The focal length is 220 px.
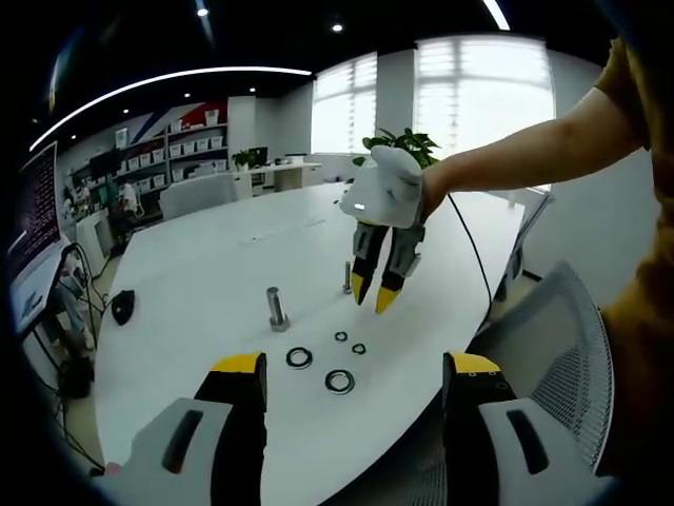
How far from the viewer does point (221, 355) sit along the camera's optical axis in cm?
25.5

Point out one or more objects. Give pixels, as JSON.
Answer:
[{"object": "small bolt", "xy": [347, 276]}]

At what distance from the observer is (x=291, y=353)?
274mm

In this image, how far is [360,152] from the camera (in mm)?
3518

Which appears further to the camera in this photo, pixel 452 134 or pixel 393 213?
pixel 452 134

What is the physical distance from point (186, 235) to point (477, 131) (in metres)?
2.814

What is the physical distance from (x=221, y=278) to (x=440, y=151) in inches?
111.18

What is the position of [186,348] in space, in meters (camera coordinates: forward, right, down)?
(0.252, -0.243, 0.135)

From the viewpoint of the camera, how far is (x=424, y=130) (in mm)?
2464

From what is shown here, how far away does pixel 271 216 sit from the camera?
812 mm

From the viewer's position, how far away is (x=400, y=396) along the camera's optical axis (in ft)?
0.722

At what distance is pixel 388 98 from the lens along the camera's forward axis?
8.725 ft

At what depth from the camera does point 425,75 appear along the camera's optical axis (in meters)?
2.104

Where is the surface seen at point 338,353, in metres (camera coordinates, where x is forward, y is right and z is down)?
(0.281, -0.012, 0.128)

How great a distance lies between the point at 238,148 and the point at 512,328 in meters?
6.152

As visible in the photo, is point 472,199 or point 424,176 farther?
point 472,199

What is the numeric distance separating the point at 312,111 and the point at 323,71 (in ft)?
3.313

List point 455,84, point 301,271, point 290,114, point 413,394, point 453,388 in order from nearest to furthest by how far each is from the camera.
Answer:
point 453,388 → point 413,394 → point 301,271 → point 455,84 → point 290,114
